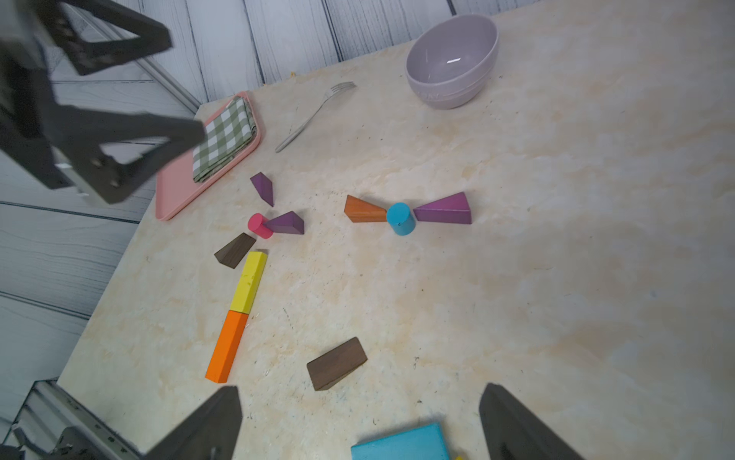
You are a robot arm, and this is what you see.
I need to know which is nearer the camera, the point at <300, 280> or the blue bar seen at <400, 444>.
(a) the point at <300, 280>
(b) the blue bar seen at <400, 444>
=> (b)
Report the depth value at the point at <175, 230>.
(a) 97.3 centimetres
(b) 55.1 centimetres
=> (b)
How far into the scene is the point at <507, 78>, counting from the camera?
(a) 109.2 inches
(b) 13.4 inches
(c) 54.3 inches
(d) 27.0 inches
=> (b)
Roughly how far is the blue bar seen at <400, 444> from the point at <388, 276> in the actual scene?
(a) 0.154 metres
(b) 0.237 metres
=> (a)
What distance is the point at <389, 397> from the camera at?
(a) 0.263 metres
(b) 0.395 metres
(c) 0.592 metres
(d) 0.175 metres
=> (a)
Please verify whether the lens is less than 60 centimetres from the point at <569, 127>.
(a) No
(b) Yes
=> (b)
